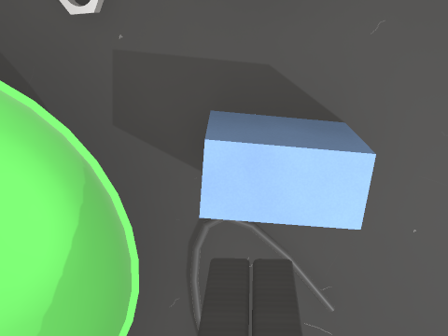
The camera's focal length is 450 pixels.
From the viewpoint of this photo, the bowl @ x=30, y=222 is 218 mm away.
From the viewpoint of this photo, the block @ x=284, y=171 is 161 mm away.
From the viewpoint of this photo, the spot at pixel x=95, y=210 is 202 mm away.
